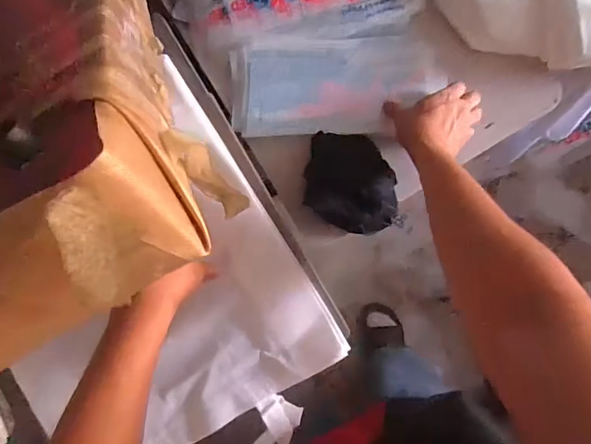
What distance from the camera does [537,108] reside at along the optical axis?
0.596 m

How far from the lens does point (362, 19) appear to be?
1.984ft

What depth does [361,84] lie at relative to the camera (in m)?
0.611

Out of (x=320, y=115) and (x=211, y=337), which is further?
(x=320, y=115)

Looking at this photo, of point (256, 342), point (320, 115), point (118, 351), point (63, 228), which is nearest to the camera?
point (63, 228)

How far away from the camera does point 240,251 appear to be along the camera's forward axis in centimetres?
51.1

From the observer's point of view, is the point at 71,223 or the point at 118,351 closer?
the point at 71,223

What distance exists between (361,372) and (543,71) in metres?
0.911

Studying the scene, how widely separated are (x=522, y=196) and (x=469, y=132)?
845 millimetres

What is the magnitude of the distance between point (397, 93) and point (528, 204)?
899 millimetres

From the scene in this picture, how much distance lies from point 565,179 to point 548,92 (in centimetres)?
80.8

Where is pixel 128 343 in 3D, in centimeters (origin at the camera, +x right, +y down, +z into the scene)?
(-13.2, 9.6, 35.3)

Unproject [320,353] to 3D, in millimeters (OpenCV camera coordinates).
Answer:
(28, 143, 484)

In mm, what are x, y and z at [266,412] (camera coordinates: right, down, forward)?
(-32, 212, 496)

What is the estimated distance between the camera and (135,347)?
1.164ft

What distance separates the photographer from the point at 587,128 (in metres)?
1.210

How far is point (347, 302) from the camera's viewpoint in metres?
1.340

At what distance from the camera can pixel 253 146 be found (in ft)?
2.085

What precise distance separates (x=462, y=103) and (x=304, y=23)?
0.791ft

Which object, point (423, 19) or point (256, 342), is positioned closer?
point (256, 342)

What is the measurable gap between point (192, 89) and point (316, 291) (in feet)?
0.890

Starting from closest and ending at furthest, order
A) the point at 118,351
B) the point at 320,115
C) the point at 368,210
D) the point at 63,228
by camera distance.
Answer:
the point at 63,228, the point at 118,351, the point at 368,210, the point at 320,115

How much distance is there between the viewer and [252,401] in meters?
0.495
